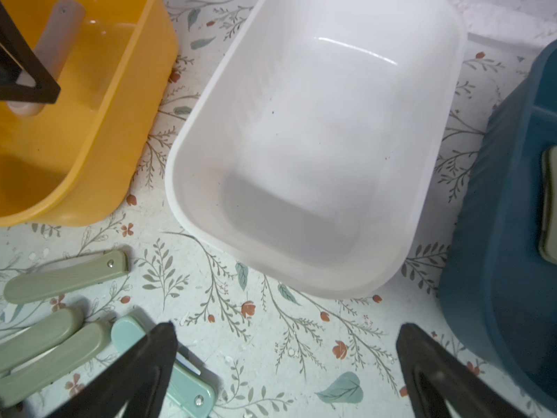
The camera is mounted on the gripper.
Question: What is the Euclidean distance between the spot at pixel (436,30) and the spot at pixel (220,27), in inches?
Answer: 8.9 inches

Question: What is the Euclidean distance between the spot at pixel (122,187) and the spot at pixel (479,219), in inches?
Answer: 11.1 inches

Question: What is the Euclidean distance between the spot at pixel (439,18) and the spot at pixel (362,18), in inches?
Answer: 2.6 inches

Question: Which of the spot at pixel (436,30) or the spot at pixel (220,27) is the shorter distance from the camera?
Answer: the spot at pixel (436,30)

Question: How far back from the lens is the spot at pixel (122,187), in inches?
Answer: 8.4 inches

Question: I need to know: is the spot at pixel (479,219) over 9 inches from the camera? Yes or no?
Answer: no

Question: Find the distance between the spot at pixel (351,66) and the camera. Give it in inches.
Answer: 9.6 inches

